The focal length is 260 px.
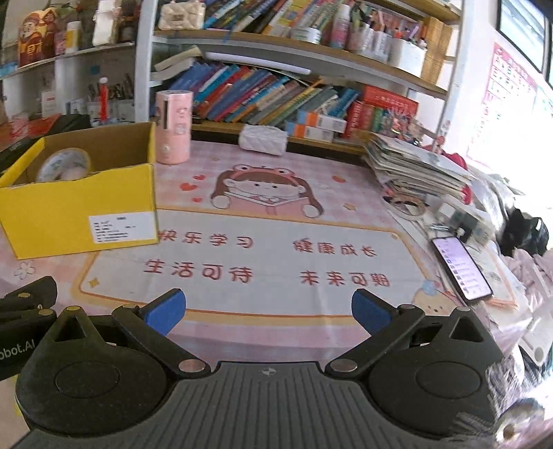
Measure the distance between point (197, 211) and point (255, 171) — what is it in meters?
0.212

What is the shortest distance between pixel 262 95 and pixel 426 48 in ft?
1.825

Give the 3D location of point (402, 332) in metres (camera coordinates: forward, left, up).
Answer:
(0.068, -0.042, -0.032)

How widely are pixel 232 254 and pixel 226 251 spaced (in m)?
0.011

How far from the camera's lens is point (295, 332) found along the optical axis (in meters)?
0.263

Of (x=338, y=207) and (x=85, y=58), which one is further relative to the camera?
(x=85, y=58)

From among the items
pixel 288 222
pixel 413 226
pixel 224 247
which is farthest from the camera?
pixel 413 226

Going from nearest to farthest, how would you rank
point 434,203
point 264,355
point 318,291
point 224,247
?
point 264,355, point 318,291, point 224,247, point 434,203

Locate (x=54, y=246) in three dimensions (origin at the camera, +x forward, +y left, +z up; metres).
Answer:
(0.262, 0.291, -0.023)

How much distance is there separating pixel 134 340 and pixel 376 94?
913 millimetres

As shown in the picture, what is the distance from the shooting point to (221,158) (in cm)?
61.1

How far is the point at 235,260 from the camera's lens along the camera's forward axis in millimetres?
338

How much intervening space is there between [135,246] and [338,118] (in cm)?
66.3

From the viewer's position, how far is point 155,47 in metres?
0.577

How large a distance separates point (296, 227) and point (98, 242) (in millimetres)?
304

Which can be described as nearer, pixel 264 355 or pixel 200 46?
pixel 264 355

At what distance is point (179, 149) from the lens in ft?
1.772

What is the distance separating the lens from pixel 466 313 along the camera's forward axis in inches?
2.75

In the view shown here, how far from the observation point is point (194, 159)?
0.589 meters

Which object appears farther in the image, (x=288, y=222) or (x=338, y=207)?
(x=338, y=207)

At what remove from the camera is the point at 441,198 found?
0.550m

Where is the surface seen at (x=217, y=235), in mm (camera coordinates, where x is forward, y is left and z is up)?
(374, 73, -8)

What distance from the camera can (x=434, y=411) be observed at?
0.035 metres
